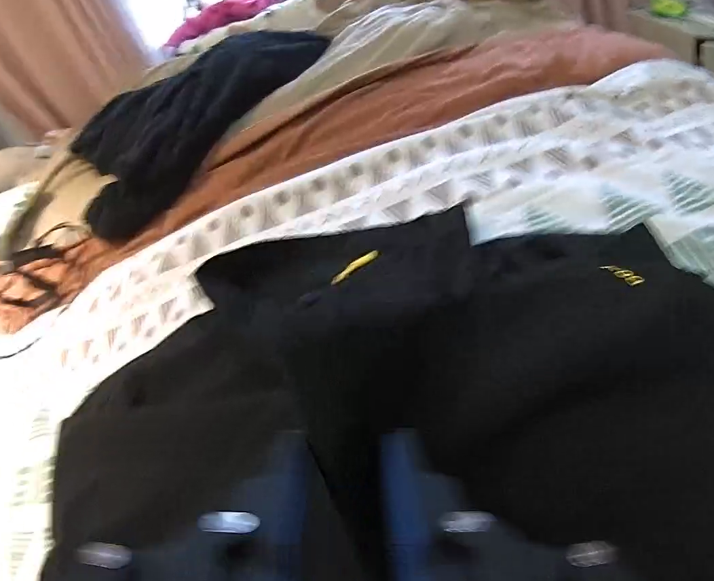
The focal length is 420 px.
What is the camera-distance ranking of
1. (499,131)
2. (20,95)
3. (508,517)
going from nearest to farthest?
1. (508,517)
2. (499,131)
3. (20,95)

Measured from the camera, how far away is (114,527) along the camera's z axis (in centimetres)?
23.7

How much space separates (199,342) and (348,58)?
54.2 centimetres

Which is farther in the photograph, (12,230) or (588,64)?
(12,230)

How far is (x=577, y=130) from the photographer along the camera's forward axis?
40.9 centimetres

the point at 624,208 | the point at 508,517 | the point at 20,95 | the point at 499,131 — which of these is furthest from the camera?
the point at 20,95

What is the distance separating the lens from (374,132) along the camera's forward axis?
52.6cm

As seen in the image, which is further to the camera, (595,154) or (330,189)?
(330,189)

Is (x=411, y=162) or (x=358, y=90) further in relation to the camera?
(x=358, y=90)

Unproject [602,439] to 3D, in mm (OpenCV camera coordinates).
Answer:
(128, 73, 179)

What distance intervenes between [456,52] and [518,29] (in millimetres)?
183

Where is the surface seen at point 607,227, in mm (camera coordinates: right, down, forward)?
(215, -60, 313)

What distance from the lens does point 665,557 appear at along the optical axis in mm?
127

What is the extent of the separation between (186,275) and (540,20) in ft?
2.703

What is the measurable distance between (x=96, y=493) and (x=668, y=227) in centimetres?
53.5

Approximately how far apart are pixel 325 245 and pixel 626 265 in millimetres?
259

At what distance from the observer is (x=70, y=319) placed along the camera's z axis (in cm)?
52.2

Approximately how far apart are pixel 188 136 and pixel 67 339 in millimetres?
347

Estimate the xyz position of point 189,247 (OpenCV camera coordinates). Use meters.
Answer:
(-0.208, -0.058, 0.494)

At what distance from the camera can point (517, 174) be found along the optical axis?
0.394 metres

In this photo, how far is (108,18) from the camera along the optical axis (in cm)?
86.8

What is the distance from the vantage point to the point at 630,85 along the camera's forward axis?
43.6cm

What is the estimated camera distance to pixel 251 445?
25.9cm
